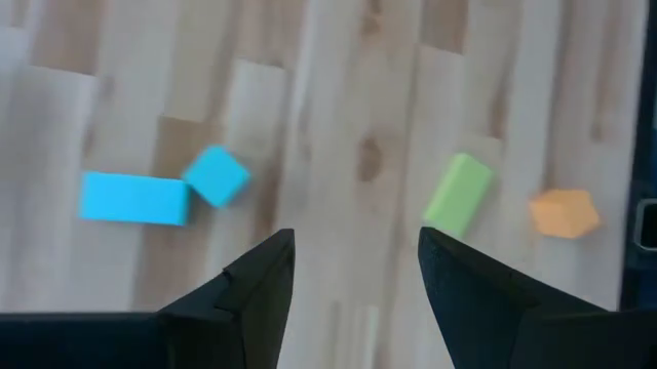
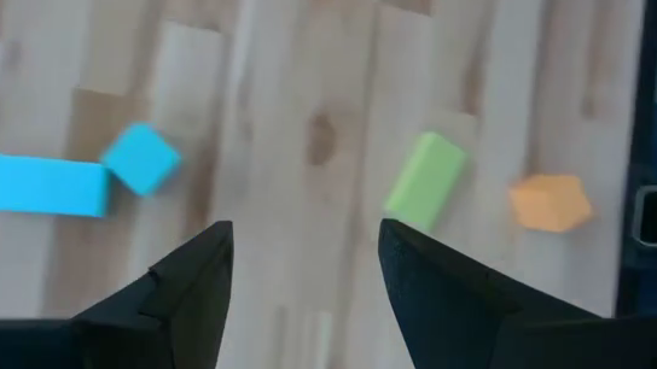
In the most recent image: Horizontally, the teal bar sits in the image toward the left.
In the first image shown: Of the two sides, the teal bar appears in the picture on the left.
